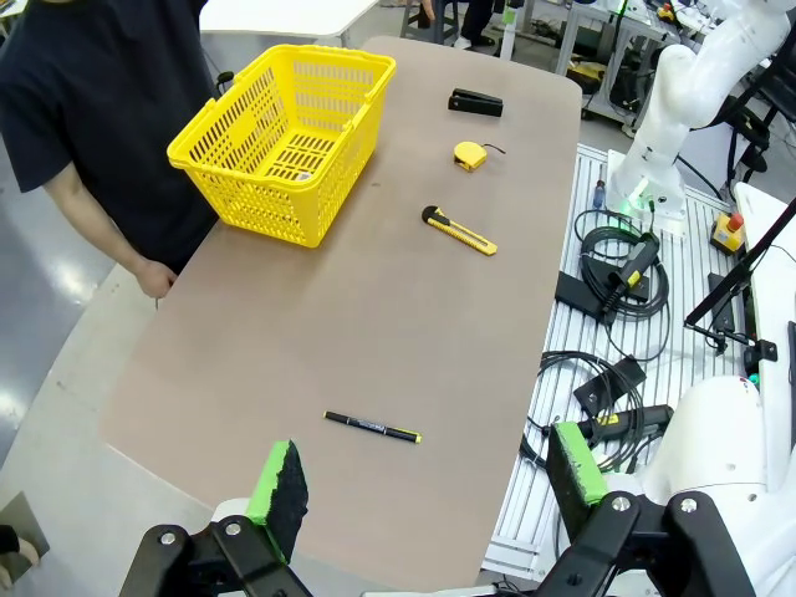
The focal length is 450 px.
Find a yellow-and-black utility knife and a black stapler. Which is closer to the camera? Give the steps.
Yellow-and-black utility knife: pixel (458, 230), depth ≈ 74.7 cm
Black stapler: pixel (476, 102), depth ≈ 90.9 cm
Depths: 74.7 < 90.9
Closer: yellow-and-black utility knife
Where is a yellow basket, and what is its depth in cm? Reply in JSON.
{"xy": [284, 136], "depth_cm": 85.7}
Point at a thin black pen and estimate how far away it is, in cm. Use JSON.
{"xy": [373, 428], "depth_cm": 58.5}
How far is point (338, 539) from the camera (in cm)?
51.4
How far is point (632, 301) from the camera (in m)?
0.854
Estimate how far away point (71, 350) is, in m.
1.584
